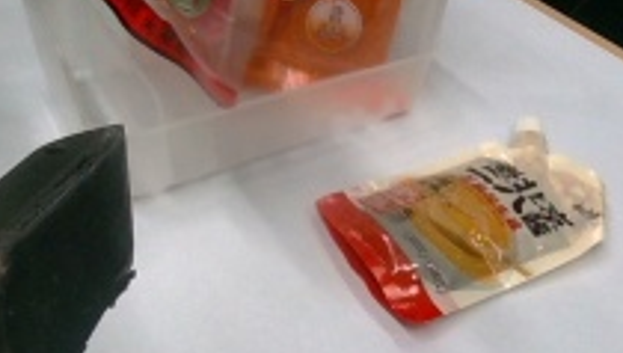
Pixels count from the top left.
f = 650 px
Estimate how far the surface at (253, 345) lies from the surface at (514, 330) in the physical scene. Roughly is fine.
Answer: My estimate is 123 millimeters.
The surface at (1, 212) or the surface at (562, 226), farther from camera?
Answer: The surface at (562, 226) lies farther out.
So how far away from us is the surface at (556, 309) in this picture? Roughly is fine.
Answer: 320 millimeters from the camera.
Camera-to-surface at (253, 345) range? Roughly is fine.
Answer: 291 millimeters.
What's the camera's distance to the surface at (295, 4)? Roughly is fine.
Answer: Maybe 406 millimeters.
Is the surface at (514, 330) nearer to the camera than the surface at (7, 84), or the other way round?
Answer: The surface at (514, 330) is closer to the camera.
